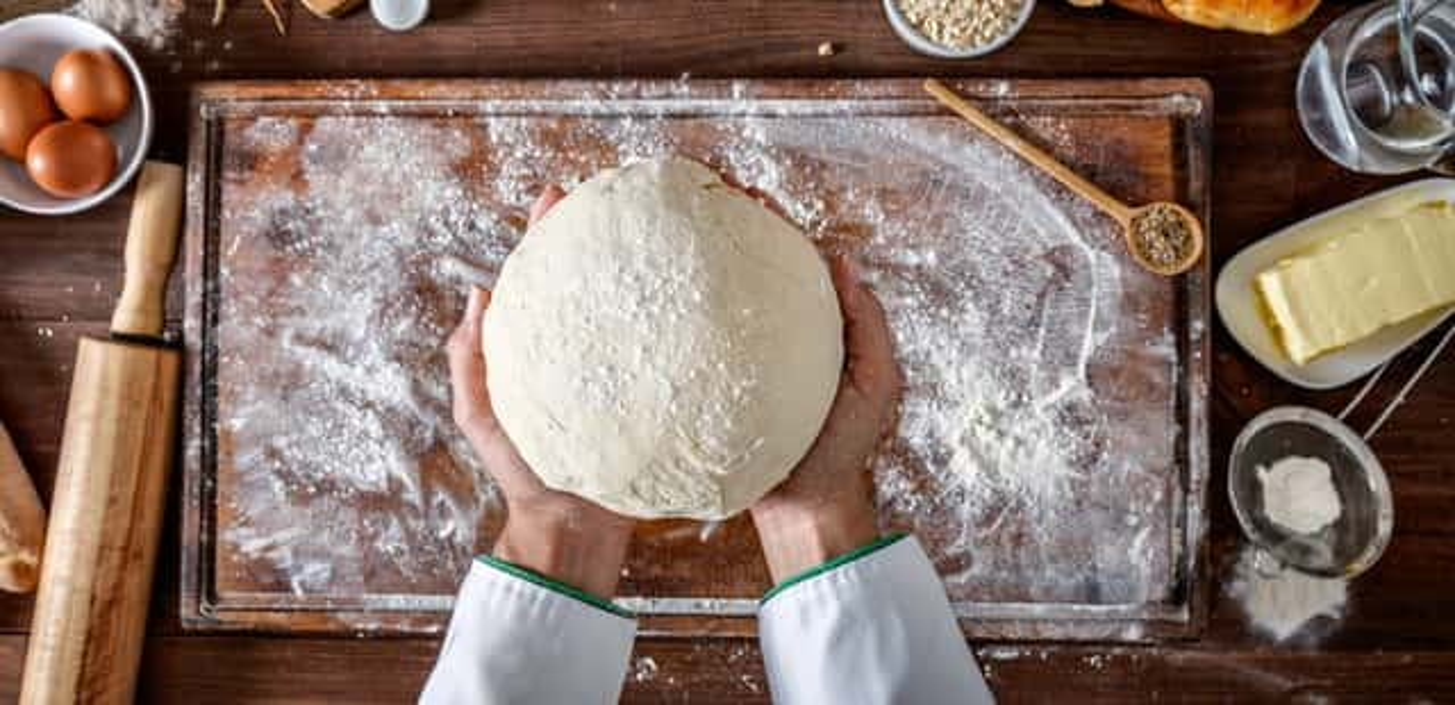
### Range to the ball of dough @ (664,344)? A rough figure will do. Reply in plain English.
Estimated at 65 cm.

### Depth estimate for the wooden spoon @ (1092,192), please. A rough figure will do. Reply in plain English.
About 82 cm from the camera.

### How far does the camera sit from the wooden cutting board @ (855,171)? A rough figure will do. Reply in plain English.
Depth: 83 cm.

### Could you estimate how far the brown egg @ (71,160) is from the camera? A rough figure will do. Reply in plain English.
It's about 80 cm away.

### Quick sanity check: the point at (139,351) more than 36 cm out from the camera? Reply YES or NO.
YES

### What depth does the camera see the point at (198,262) at? A rough figure will do. Reply in plain English.
It's roughly 84 cm from the lens.

### The point at (539,37) is how far from the camera? A rough figure will do. Reply in plain English.
Maybe 85 cm.

